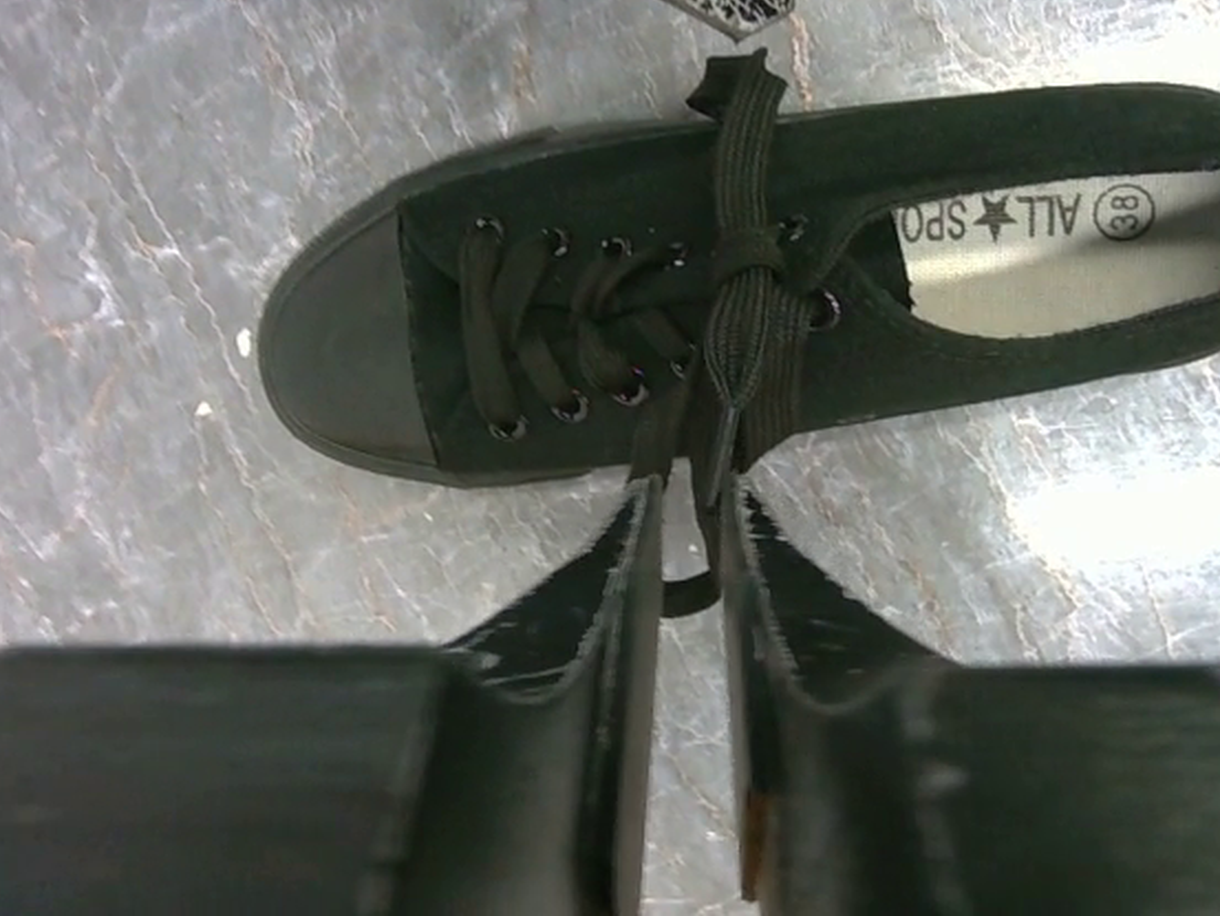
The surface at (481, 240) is 0.043 m above the table.
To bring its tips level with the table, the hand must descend 0.092 m.
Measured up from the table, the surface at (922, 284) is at 0.019 m.
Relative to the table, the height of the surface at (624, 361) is 0.050 m.
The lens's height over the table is 0.235 m.
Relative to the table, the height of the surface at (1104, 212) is 0.019 m.
